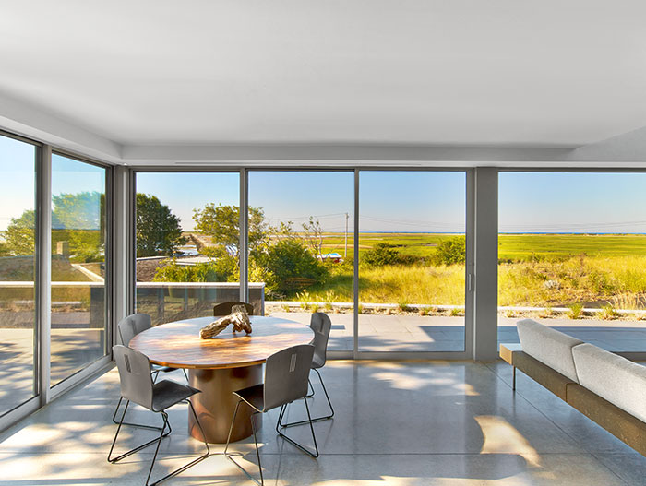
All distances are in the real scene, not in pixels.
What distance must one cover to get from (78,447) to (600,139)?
573 cm

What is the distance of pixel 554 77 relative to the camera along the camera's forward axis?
2633 mm

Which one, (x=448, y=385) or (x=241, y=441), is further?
(x=448, y=385)

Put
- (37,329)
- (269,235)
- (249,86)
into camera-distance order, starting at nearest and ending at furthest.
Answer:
(249,86) < (37,329) < (269,235)

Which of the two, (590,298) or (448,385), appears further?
(590,298)

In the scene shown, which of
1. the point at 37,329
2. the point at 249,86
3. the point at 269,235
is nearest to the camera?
the point at 249,86

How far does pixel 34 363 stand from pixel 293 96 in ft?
11.3

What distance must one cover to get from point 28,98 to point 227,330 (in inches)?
95.4

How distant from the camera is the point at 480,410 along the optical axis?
147 inches

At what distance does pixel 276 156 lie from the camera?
4.85m

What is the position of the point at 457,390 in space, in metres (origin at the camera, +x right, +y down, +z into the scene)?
(1.40, 1.54, 4.25)

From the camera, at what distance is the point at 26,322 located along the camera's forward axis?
3.70 meters

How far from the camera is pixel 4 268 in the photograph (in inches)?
135

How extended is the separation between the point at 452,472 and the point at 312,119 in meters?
3.04

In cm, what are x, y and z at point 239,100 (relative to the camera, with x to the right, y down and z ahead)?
(-65, -112, 318)

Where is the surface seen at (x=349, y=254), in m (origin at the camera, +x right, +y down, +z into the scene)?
(0.35, 0.16, 5.44)

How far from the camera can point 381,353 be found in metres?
5.39

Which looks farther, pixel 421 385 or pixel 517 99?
pixel 421 385

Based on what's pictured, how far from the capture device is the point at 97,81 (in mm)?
2768

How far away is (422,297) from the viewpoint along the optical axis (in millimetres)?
5496

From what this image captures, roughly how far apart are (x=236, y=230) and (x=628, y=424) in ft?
14.4

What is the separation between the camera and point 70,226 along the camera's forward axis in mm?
4406

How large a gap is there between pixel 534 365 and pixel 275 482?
96.0 inches
